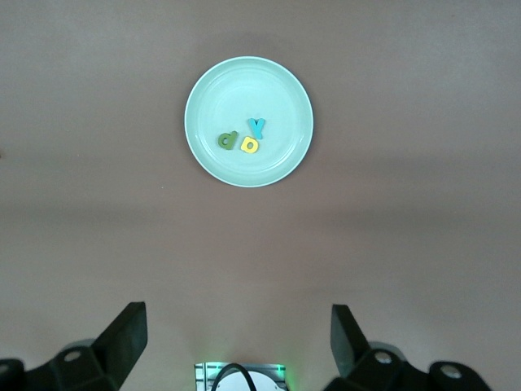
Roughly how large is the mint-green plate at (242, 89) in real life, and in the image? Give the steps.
Physical span ≈ 19.7 cm
Edge pixels: (249, 57), (249, 186)
Apparent span = 186 − 57 = 129 px
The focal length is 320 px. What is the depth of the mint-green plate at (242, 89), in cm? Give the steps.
Depth = focal length × physical span / apparent span = 320 × 19.7 / 129 = 48.9 cm
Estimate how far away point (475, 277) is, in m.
0.601
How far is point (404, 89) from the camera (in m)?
0.491
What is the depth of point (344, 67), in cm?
48.1
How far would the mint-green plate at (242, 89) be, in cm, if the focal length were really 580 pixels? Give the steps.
Depth = focal length × physical span / apparent span = 580 × 19.7 / 129 = 88.6 cm
